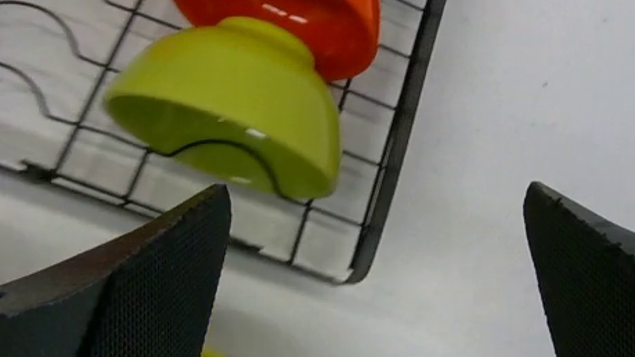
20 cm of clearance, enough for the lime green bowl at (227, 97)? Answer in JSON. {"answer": true}
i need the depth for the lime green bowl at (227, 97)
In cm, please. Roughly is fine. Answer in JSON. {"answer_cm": 21}
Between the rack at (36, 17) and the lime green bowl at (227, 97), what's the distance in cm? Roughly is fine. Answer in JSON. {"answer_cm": 17}
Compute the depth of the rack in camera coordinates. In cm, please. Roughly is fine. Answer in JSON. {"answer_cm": 30}
